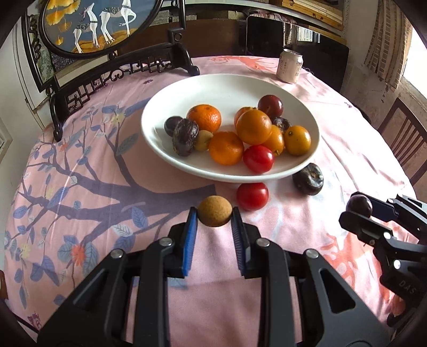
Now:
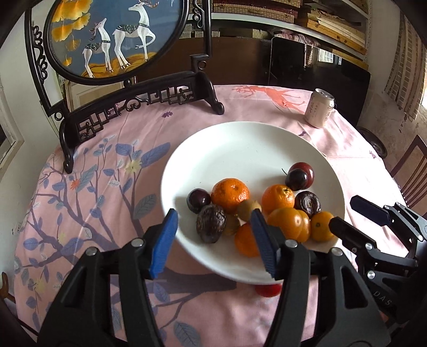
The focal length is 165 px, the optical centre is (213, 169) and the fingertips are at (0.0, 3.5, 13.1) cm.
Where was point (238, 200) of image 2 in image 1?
[209, 116]
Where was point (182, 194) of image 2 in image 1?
[161, 126]
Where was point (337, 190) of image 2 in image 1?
[309, 118]
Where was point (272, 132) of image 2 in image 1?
[242, 80]
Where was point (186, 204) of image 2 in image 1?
[164, 130]
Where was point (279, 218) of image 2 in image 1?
[249, 122]
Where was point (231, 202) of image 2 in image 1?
[203, 118]
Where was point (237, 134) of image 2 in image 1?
[210, 84]
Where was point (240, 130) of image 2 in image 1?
[212, 80]
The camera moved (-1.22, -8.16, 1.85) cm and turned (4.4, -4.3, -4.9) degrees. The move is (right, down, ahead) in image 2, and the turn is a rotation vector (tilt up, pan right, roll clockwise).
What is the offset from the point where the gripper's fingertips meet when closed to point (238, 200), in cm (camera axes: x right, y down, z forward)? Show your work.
Match in image 1: (209, 116)
Lens distortion: small
Corrected for the turn = (209, 116) rotated by (-4.4, 4.3, 4.9) degrees = (225, 130)
Parallax in y = 130 − 200 = -70 px
Pixels from centre = 130 − 169 = -39 px
Depth = (focal length × move down − pixels from centre × move ahead) / parallax = (165 × (-8.16) − (-39) × 1.85) / (-70) = (-1346.4 − (-72.15)) / (-70) = -1274.25 / (-70) = 18.2 cm
Right of the camera = (x − centre x) × depth / focal length = (238 − 213) × 18.2 / 165 = 2.8 cm
Down from the camera = (y − centre y) × depth / focal length = (200 − 169) × 18.2 / 165 = 3.4 cm
Offset = (right, down, depth) − fingertips = (2.8, 3.4, 18.2) − (0.0, 3.5, 13.1) = (2.8, -0.1, 5.1) cm
Between the fingers? no
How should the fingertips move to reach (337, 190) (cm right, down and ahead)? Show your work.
Match in image 1: (309, 118)
Lens distortion: too large to triangulate
Estimated depth ≈ 19.1 cm
Right of the camera ≈ 18.4 cm
Down from the camera ≈ 3.2 cm
Offset = (right, down, depth) − fingertips = (18.4, 3.2, 19.1) − (0.0, 3.5, 13.1) = (18.4, -0.3, 6.0) cm
Between the fingers? no
